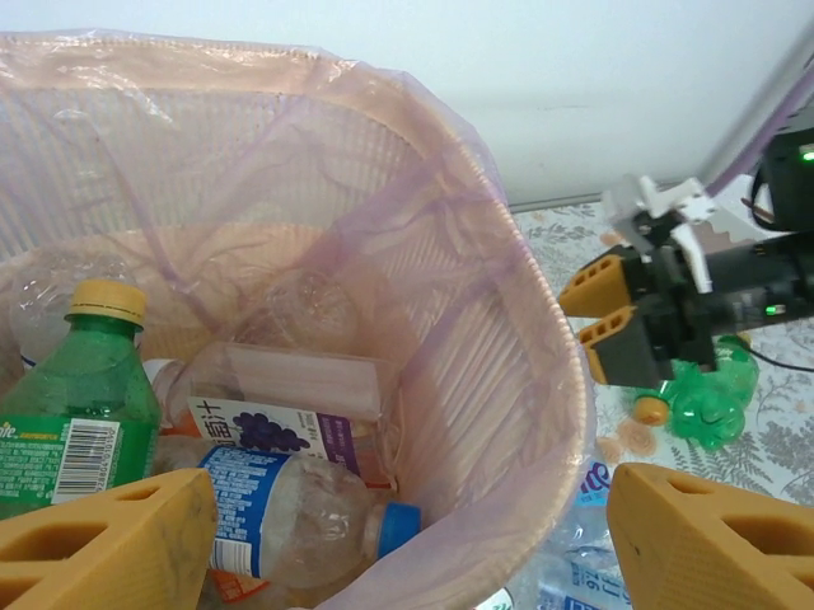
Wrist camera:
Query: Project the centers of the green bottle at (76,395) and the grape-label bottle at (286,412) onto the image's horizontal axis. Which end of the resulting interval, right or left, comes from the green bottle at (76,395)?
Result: left
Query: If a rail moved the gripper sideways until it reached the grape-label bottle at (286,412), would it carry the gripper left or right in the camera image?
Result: left
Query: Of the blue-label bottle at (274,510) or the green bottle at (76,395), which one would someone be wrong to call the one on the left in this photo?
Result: the blue-label bottle
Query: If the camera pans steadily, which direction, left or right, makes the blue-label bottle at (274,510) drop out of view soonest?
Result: right
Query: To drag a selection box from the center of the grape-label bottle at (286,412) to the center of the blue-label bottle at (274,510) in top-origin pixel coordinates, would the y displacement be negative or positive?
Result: positive
